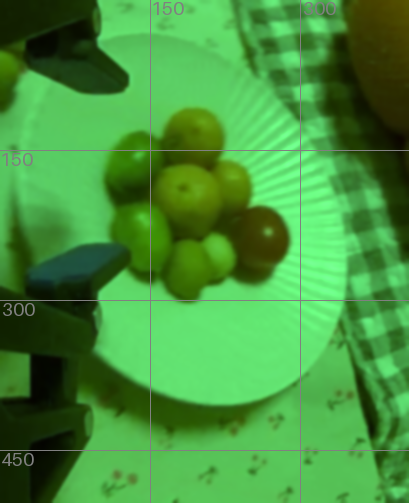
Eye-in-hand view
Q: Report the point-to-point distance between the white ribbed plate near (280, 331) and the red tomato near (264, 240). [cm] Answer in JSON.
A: {"answer_cm": 5.3}
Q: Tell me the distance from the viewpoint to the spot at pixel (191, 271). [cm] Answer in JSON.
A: {"answer_cm": 25.1}
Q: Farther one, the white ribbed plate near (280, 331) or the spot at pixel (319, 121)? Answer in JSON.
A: {"answer": "spot at pixel (319, 121)"}
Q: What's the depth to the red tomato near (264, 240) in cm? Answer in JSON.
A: {"answer_cm": 27.1}
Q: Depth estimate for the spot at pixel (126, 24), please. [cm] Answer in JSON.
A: {"answer_cm": 30.5}
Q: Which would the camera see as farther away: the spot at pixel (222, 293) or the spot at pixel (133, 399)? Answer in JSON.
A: {"answer": "spot at pixel (222, 293)"}
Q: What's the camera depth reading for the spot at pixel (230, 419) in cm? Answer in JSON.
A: {"answer_cm": 27.0}
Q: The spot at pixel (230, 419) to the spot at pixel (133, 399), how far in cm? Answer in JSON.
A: {"answer_cm": 6.3}
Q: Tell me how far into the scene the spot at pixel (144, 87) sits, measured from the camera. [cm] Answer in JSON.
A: {"answer_cm": 27.0}
